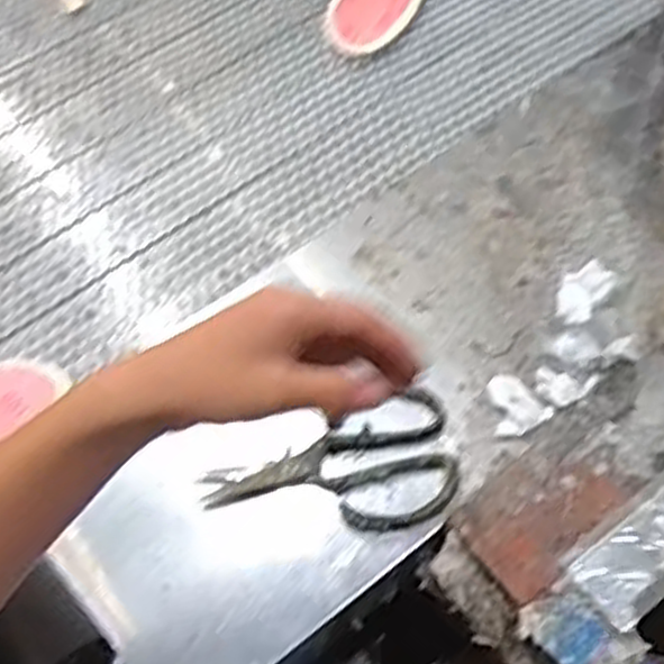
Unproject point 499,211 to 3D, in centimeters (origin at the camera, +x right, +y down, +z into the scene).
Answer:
(13.7, -9.9, 71.1)

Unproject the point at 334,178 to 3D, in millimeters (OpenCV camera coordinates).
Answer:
(3, -139, 798)

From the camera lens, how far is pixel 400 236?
0.710 m

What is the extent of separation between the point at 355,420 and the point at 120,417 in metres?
0.231

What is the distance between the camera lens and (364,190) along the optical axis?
781 mm

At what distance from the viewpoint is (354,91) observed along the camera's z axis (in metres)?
0.844

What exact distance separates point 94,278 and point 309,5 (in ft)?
1.191

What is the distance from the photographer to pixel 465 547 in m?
0.560

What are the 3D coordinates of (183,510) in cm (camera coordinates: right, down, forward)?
(-9.9, 12.1, 61.6)

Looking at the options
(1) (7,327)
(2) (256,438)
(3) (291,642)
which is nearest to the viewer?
(3) (291,642)

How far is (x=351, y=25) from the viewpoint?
2.897 feet

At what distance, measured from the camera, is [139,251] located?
2.595ft

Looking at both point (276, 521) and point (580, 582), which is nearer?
point (580, 582)

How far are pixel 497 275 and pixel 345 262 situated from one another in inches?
4.73

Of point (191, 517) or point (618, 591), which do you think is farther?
point (191, 517)

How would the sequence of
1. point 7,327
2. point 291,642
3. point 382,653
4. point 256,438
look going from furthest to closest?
1. point 382,653
2. point 7,327
3. point 256,438
4. point 291,642

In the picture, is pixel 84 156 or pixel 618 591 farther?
pixel 84 156

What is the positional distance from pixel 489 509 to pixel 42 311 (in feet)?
1.357

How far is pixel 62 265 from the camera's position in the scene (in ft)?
2.586

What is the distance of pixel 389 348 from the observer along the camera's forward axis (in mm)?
470

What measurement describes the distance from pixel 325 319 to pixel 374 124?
42.3 centimetres

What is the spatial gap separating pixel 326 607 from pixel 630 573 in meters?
0.306

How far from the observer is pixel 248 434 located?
62.9cm
